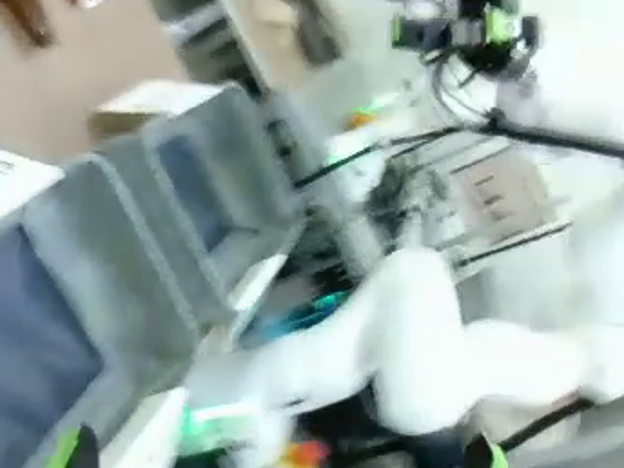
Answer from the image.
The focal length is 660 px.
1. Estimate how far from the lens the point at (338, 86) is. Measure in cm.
232.4 cm
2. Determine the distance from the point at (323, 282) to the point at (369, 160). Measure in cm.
40.8 cm
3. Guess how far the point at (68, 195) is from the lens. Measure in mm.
570 mm
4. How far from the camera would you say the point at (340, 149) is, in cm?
194.7 cm
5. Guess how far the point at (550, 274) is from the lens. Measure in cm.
346.8 cm
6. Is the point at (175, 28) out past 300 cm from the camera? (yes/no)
No
